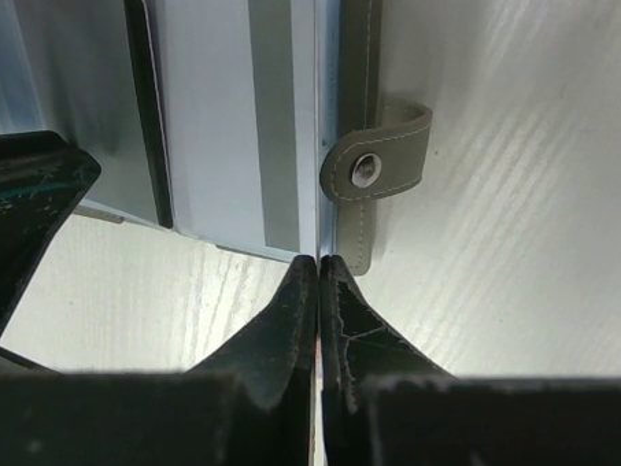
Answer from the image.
> What is the distance between the camera and the spot at pixel (59, 218)?
(a) 43 centimetres
(b) 200 centimetres
(c) 93 centimetres
(d) 20 centimetres
d
> What is the distance between the camera and the spot at pixel (484, 198)?
(a) 69 centimetres
(b) 36 centimetres
(c) 18 centimetres
c
> What is the distance between the camera and the spot at pixel (310, 163)?
(a) 18 centimetres
(b) 9 centimetres
(c) 13 centimetres
a
> What is the distance between the camera and the spot at pixel (167, 23)?
(a) 18 centimetres
(b) 31 centimetres
a
